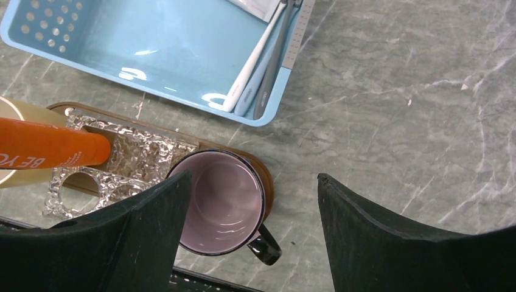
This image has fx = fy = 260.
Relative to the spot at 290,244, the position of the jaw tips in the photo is higher.
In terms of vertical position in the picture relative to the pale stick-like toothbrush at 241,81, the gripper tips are further down.
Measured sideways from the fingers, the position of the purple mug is 3.6cm to the left.
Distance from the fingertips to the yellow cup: 21.1cm.
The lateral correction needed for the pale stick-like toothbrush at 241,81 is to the left.
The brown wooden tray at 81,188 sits 26.8cm from the gripper's fingertips.
